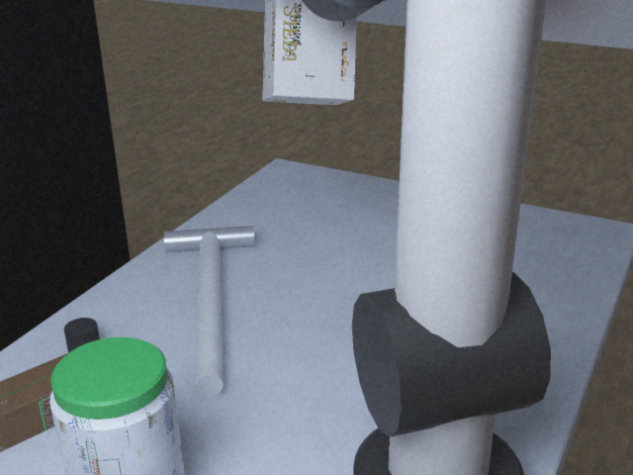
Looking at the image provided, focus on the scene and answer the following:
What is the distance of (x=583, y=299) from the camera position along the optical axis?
2.993 ft

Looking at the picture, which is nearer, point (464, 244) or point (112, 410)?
point (464, 244)

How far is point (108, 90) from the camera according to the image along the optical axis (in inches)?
167.85

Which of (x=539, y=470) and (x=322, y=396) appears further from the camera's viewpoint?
(x=322, y=396)

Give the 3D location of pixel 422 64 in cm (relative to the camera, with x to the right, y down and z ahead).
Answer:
(6.0, -9.7, 46.2)

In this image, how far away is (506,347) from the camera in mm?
546

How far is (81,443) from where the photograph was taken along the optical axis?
570 millimetres

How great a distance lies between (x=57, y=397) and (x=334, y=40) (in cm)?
40.7

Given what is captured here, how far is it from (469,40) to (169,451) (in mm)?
363

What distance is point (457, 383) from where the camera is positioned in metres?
0.539

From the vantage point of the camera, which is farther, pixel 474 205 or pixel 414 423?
pixel 414 423

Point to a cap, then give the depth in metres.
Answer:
[80, 332], 0.820 metres

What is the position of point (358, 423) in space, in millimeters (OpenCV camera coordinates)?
(38, 166, 737)

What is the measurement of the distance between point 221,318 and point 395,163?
253.7cm

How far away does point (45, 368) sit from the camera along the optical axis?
0.754 metres

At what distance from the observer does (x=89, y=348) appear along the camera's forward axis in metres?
0.612

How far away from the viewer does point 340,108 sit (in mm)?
3951

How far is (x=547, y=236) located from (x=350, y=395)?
0.408 metres
